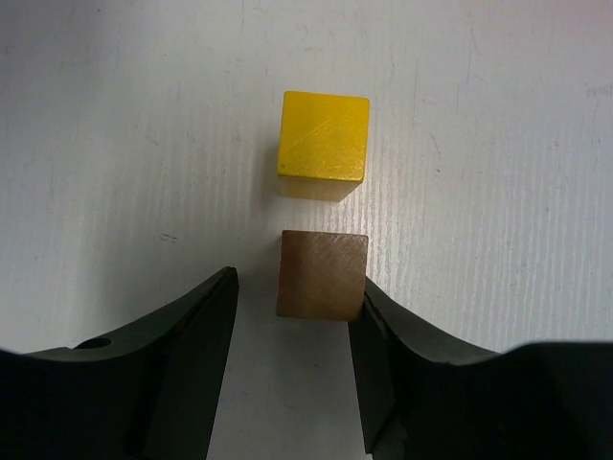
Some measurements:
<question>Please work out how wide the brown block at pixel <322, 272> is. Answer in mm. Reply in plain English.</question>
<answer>I'd say 24 mm.</answer>
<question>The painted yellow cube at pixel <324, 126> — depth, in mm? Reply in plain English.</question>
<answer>Maybe 104 mm.</answer>
